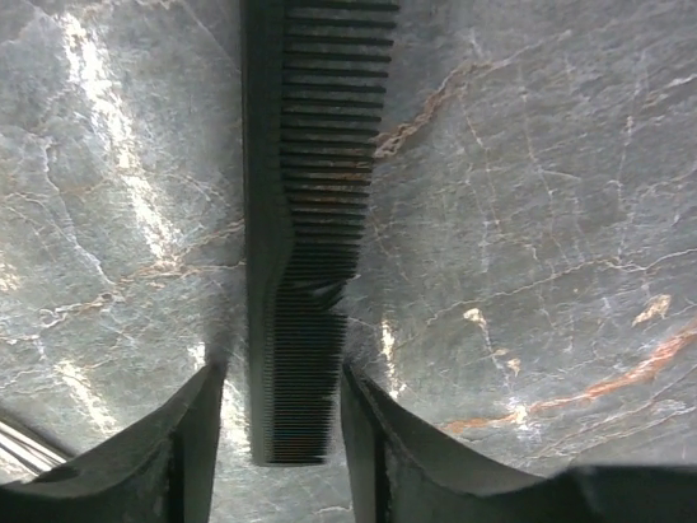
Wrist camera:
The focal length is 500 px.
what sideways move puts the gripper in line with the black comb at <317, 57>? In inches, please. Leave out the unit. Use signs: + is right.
0.3
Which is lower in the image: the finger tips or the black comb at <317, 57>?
the finger tips
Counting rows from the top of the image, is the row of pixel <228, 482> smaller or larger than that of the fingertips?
larger
